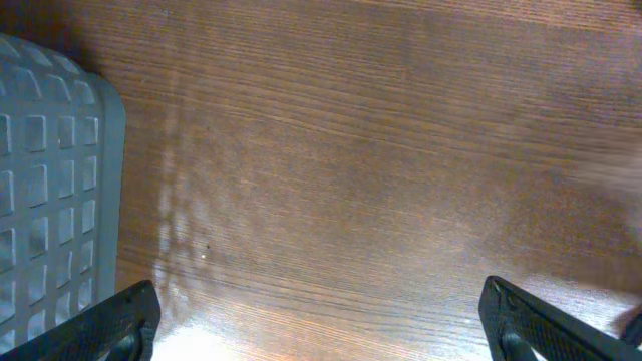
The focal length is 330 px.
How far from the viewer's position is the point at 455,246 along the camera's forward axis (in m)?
0.274

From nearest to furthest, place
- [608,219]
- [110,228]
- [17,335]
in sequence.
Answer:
[17,335] → [608,219] → [110,228]

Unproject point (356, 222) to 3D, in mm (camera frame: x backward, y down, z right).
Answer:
(-285, 36, 30)

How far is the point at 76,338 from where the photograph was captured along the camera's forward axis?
2.64 inches

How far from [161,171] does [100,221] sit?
0.067 meters

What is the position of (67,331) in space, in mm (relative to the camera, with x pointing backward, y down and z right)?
(-68, 32, -53)

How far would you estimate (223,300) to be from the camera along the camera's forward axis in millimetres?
321

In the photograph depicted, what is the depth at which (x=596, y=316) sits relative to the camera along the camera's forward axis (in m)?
0.265

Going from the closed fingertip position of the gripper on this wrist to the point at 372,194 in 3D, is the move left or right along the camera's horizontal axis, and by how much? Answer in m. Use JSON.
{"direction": "right", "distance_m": 0.044}

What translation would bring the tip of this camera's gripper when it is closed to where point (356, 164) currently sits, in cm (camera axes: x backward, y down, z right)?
(-18.1, -4.7, 3.0)

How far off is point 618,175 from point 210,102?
0.333 meters

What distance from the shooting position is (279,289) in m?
0.309

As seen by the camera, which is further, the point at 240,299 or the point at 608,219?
the point at 240,299

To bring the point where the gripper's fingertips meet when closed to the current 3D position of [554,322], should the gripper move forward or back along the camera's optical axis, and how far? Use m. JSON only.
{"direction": "back", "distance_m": 0.027}

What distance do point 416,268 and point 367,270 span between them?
4.3 cm

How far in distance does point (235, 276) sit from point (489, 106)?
268 millimetres

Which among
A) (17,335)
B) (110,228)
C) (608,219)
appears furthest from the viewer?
(110,228)

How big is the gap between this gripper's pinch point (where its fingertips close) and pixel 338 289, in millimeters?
214

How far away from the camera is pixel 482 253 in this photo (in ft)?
0.892

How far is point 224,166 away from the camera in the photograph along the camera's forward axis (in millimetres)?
296

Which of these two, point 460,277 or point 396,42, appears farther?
point 460,277

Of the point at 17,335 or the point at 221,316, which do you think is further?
the point at 221,316

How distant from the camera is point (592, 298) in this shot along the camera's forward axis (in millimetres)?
263

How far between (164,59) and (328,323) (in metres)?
0.284

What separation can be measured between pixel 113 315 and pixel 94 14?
32.1cm

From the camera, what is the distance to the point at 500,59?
24.4 cm

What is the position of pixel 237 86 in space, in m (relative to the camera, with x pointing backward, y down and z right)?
(-0.281, -0.081, -0.074)
